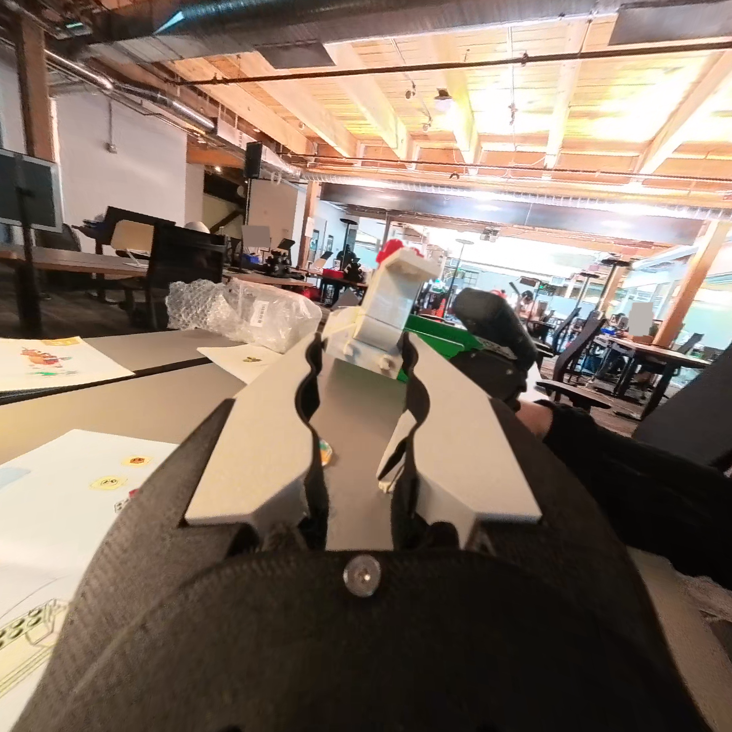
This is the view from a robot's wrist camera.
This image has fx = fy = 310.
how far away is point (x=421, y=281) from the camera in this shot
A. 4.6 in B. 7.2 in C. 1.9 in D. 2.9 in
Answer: A
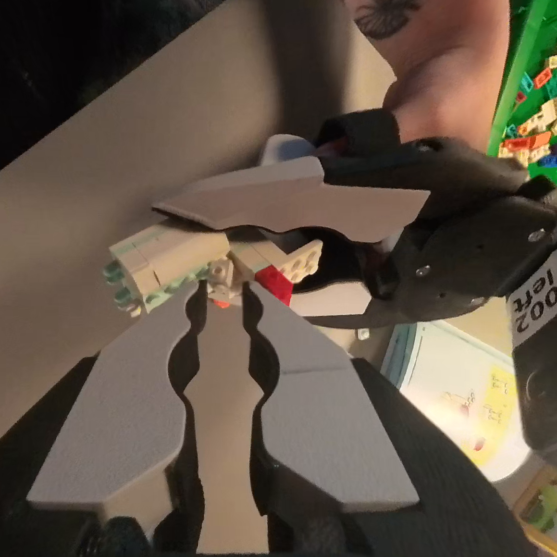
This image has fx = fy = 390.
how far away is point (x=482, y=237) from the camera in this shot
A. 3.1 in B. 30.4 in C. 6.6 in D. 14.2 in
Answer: C
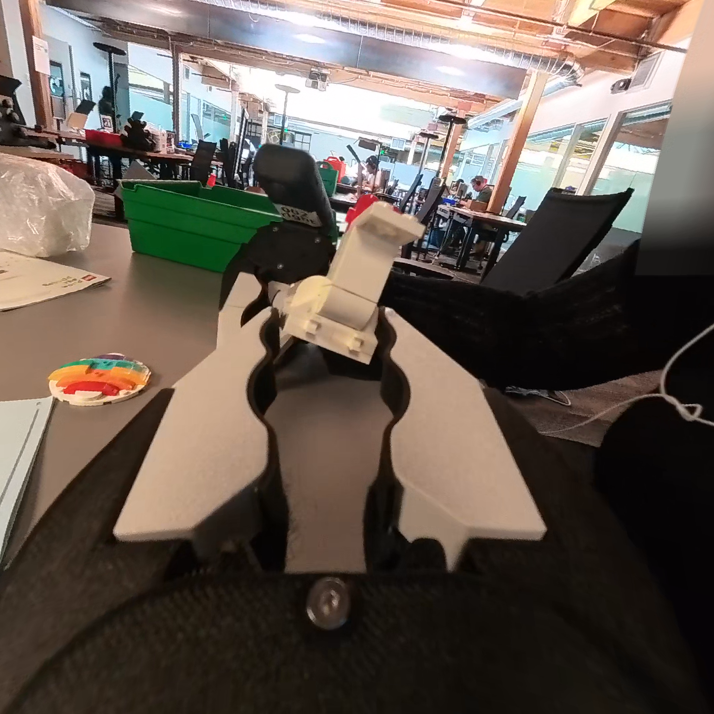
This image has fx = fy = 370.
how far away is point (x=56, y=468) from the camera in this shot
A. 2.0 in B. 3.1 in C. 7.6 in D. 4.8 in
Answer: C
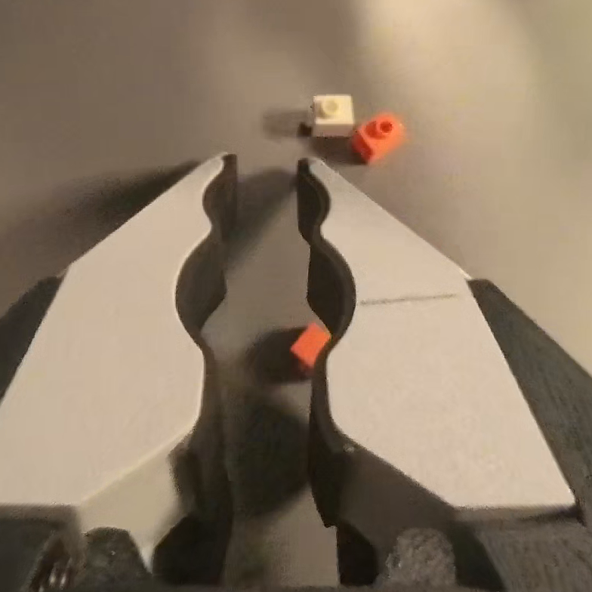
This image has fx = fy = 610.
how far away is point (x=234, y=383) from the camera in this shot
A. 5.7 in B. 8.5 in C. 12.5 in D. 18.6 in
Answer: A
